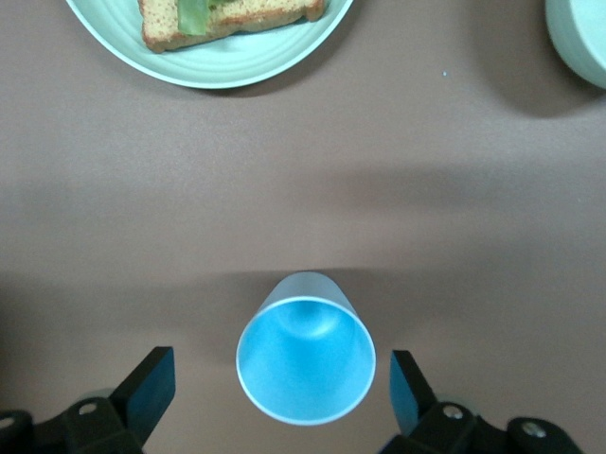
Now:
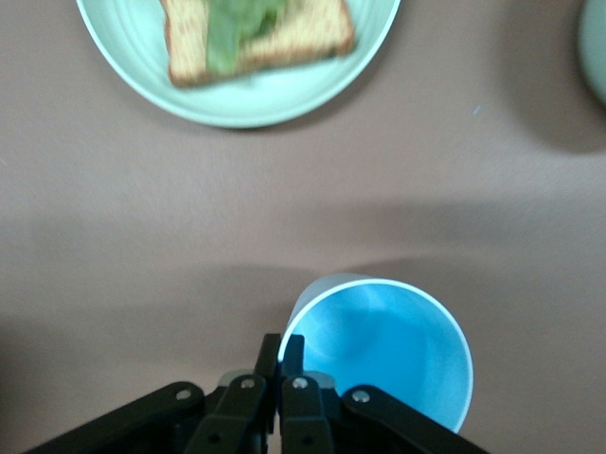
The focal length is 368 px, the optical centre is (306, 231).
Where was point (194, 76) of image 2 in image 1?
[167, 36]
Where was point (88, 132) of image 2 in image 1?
[68, 95]
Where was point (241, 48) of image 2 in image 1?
[213, 9]
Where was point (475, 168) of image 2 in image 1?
[443, 130]
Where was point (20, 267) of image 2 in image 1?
[11, 226]
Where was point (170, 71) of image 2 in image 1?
[144, 32]
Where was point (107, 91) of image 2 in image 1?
[84, 53]
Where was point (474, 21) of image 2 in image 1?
out of view
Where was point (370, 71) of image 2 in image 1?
[342, 33]
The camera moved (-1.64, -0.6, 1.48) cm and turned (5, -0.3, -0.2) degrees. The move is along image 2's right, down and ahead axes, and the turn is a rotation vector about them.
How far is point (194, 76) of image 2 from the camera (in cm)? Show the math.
In image 1: (167, 36)
Lens distortion: small
Without the rotation = (167, 36) rotated by (-5, 0.3, 0.2) degrees = (175, 75)
Shift in x = 175 - 194 = -19 px
Pixels from centre = 175 - 306 = -131 px
Depth = (focal length · move right - pixels from centre · move ahead) / shift = (368 · (-1.64) - (-131) · 1.48) / (-19) = (-603.52 - (-193.88)) / (-19) = -409.64 / (-19) = 21.6 cm
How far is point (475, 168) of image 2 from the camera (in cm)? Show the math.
In image 1: (443, 130)
Lens distortion: small
Without the rotation = (443, 130) rotated by (-5, 0.3, 0.2) degrees = (443, 164)
Shift in x = 443 - 475 = -32 px
Pixels from centre = 443 - 306 = 137 px
Depth = (focal length · move right - pixels from centre · move ahead) / shift = (368 · (-1.64) - 137 · 1.48) / (-32) = (-603.52 - 202.76) / (-32) = -806.28 / (-32) = 25.2 cm
